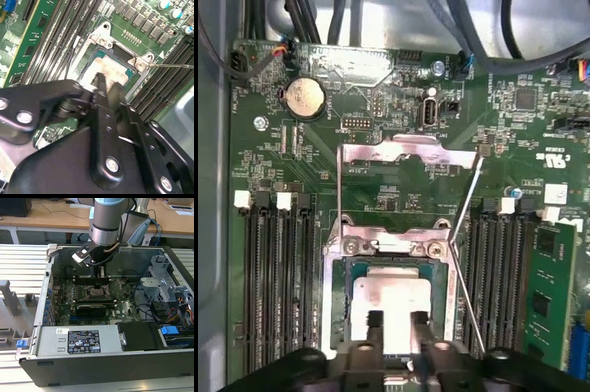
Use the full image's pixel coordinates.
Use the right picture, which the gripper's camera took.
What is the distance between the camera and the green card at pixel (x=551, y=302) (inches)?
Roughly 7 inches

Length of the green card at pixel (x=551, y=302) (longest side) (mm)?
Roughly 68 millimeters

